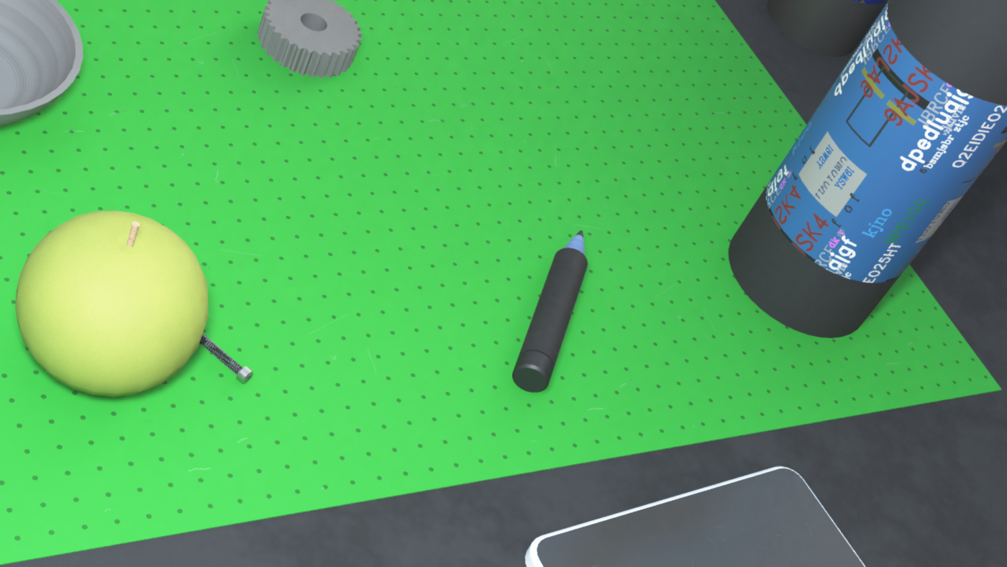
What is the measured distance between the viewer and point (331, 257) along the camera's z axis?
25.67 inches

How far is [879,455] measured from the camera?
0.69 metres

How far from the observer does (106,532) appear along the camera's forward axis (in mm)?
524

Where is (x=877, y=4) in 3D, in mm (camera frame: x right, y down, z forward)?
(218, -163, 900)

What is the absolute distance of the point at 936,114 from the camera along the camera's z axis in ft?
2.10

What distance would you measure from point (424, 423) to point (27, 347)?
15.5cm

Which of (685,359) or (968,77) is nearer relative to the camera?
(968,77)

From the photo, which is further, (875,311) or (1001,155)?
(1001,155)

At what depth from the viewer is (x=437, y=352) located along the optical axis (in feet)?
2.09

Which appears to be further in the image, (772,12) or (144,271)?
(772,12)

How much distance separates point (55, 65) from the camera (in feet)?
2.12

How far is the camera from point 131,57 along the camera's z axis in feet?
2.27

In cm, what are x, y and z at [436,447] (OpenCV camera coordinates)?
(-2.6, 6.4, 60.2)

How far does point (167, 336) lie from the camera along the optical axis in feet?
1.74

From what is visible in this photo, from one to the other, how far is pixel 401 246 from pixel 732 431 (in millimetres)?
165

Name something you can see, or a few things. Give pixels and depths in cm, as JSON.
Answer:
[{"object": "gear", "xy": [309, 36], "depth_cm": 72.6}, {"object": "marker", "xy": [551, 317], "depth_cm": 65.3}]

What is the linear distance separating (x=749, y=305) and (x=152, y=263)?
311mm

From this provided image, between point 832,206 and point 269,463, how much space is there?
28.0 centimetres
